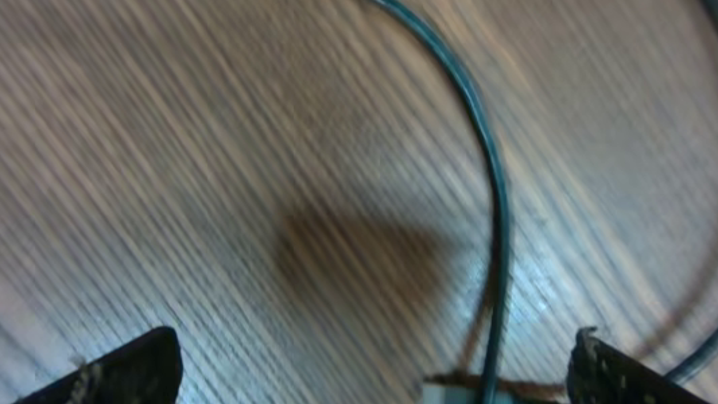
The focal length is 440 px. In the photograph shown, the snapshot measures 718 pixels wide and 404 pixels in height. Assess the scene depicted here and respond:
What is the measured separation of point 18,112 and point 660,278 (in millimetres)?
211

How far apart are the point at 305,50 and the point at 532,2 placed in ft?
0.248

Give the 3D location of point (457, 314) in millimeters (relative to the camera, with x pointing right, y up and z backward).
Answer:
(32, -37, -141)

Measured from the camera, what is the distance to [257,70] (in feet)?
0.445

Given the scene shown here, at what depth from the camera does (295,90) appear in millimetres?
136

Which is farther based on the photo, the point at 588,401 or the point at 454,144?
the point at 454,144

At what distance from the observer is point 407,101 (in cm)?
13.8

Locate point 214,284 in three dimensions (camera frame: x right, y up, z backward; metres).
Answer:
(-0.044, -0.026, -0.137)

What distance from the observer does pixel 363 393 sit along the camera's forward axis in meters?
0.141

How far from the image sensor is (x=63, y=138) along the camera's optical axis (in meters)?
0.134

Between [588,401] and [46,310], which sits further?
[46,310]

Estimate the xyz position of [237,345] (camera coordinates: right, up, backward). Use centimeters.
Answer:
(-3.8, -4.5, -13.8)

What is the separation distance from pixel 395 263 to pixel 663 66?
0.113m

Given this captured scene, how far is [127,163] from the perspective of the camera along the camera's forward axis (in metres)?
0.135

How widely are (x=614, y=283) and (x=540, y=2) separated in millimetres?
97

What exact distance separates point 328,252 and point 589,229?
0.087 m

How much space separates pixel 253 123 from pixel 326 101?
0.023 m

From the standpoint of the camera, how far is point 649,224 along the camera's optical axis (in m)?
0.143

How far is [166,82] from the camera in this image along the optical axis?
0.441ft

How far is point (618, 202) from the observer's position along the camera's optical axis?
143 millimetres
